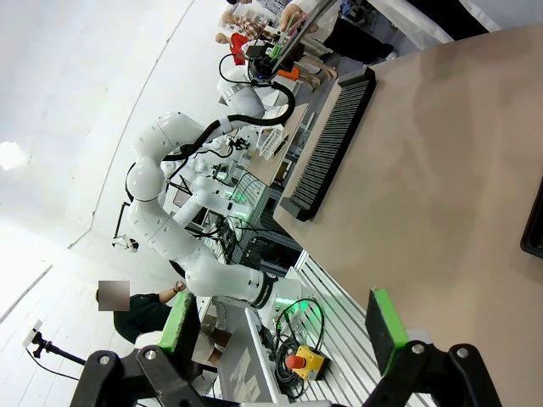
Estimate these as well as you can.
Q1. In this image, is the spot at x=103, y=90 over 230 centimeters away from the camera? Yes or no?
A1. yes

